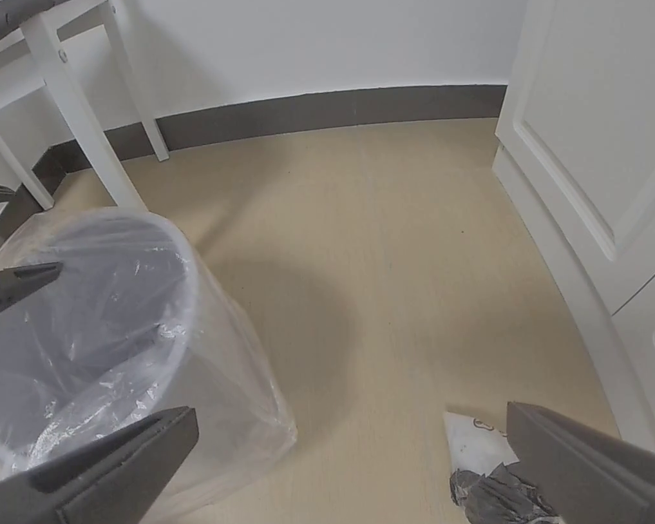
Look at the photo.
> How far apart are the point at column 140, row 115 and the point at column 417, row 19 in real space, point to point? (in inches)
Approx. 24.8 in
> Quick check: how far is the point at column 449, row 20 from the point at column 516, row 162? (in inches)
Approx. 13.7 in
> For this image, determine the depth of the point at column 190, row 60. (in inches)
Approx. 24.0 in
> The point at column 303, row 335 and the point at column 214, row 230: distance? (in inches)
Approx. 10.7 in
> Which is closer to the camera if you compare the point at column 449, row 20 and the point at column 303, row 335?
The point at column 303, row 335
